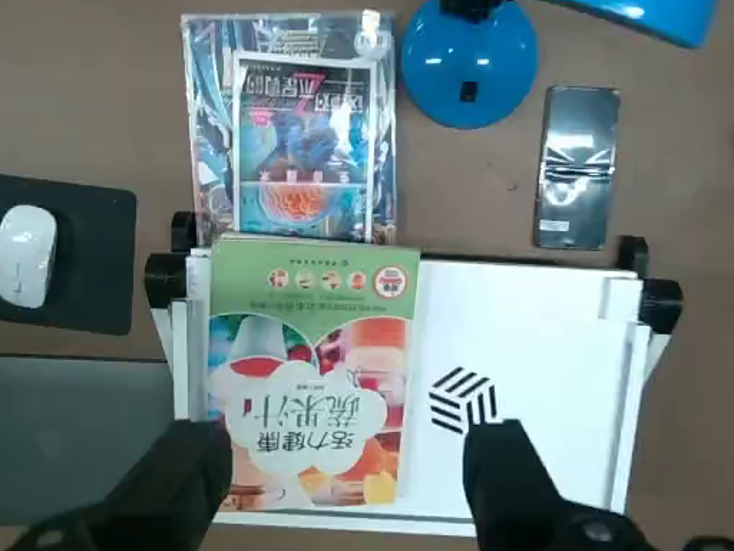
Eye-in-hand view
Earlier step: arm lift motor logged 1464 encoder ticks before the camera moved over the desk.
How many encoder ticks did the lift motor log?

1464 encoder ticks

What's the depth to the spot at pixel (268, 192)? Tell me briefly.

Around 556 mm.

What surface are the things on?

They are on a plain brown tabletop.

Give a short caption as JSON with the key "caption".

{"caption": "Overhead view of a robot's gripper above a desk with printed booklets, a phone and a mouse"}

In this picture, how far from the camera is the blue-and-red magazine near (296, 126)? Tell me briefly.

It's roughly 548 mm from the lens.

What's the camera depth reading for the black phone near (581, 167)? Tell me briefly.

Estimated at 567 mm.

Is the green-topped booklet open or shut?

It is shut, with its cover facing up.

